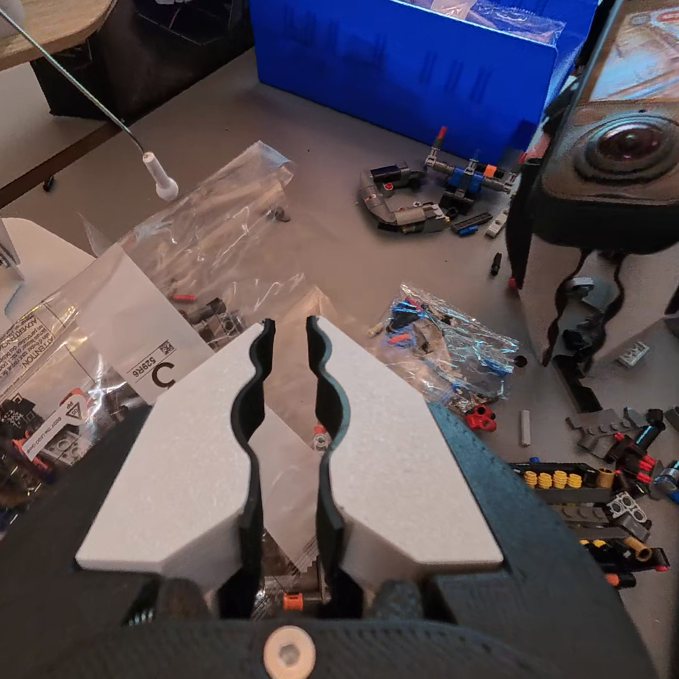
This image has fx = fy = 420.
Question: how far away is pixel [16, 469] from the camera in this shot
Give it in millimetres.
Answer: 181

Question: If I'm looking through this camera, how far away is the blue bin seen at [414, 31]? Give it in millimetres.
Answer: 361

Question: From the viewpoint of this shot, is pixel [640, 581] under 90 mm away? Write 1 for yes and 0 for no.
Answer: 0

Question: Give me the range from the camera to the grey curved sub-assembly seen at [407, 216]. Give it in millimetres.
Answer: 344

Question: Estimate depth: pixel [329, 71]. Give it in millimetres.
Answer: 419

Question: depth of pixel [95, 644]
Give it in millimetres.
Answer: 45

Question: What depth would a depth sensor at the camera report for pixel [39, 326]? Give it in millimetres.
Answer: 207

